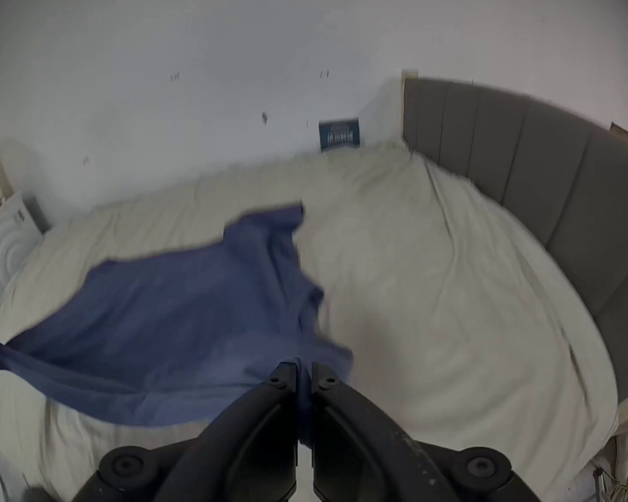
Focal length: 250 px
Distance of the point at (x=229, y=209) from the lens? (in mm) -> ~639 mm.
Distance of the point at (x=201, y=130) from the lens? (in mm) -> ~907 mm.
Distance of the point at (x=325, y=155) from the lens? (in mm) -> ~905 mm.
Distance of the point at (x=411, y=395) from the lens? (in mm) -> ~249 mm.
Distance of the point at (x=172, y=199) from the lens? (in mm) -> ~775 mm.
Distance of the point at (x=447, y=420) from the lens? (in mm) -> ~215 mm.
